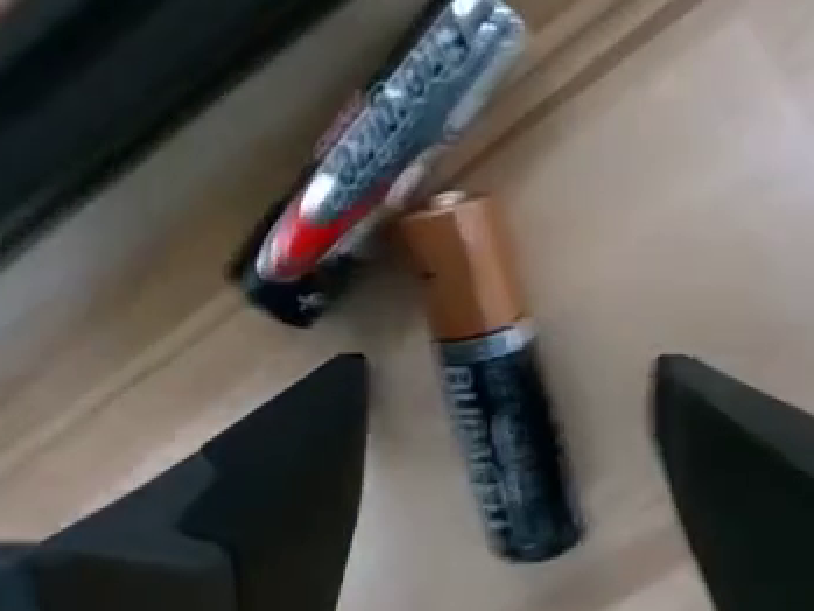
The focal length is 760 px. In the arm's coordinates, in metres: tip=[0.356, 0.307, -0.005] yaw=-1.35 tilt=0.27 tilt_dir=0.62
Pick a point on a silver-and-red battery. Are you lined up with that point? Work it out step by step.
Silver-and-red battery: at (381, 141)
Going straight down, the gripper lands at: (524, 394)
Offset right in the image ≈ -0.016 m
Offset up in the image ≈ 0.035 m
Image right, in the arm's axes = (cos(yaw), sin(yaw)) = (cos(-1.35), sin(-1.35)) = (0.219, -0.976)
Image up, in the arm's axes = (-sin(yaw), cos(yaw)) = (0.976, 0.219)
Move = offset right * image right + offset up * image up = -0.016 * (0.219, -0.976) + 0.035 * (0.976, 0.219) = (0.031, 0.023) m
Target = tip + move = (0.356, 0.307) + (0.031, 0.023) = (0.387, 0.330) m
Distance to move = sqrt(0.031^2 + 0.023^2) = 0.039 m
Lined up (within 0.02 m)? 0.039 >= 0.02, so no
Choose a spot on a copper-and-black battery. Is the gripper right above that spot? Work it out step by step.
Copper-and-black battery: at (486, 397)
Going straight down, the gripper lands at: (524, 394)
Offset right in the image ≈ -0.004 m
Offset up in the image ≈ 0.004 m
Image right, in the arm's axes = (cos(yaw), sin(yaw)) = (cos(-1.35), sin(-1.35)) = (0.219, -0.976)
Image up, in the arm's axes = (-sin(yaw), cos(yaw)) = (0.976, 0.219)
Move = offset right * image right + offset up * image up = -0.004 * (0.219, -0.976) + 0.004 * (0.976, 0.219) = (0.003, 0.005) m
Target = tip + move = (0.356, 0.307) + (0.003, 0.005) = (0.359, 0.312) m
Distance to move = sqrt(0.003^2 + 0.005^2) = 0.006 m
Lined up (within 0.02 m)? 0.006 < 0.02, so yes
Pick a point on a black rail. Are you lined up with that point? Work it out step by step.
Black rail: at (54, 71)
Going straight down, the gripper lands at: (524, 394)
Offset right in the image ≈ -0.059 m
Offset up in the image ≈ 0.045 m
Image right, in the arm's axes = (cos(yaw), sin(yaw)) = (cos(-1.35), sin(-1.35)) = (0.219, -0.976)
Image up, in the arm's axes = (-sin(yaw), cos(yaw)) = (0.976, 0.219)
Move = offset right * image right + offset up * image up = -0.059 * (0.219, -0.976) + 0.045 * (0.976, 0.219) = (0.031, 0.067) m
Target = tip + move = (0.356, 0.307) + (0.031, 0.067) = (0.387, 0.374) m
Distance to move = sqrt(0.031^2 + 0.067^2) = 0.074 m
Lined up (within 0.02 m)? 0.074 >= 0.02, so no
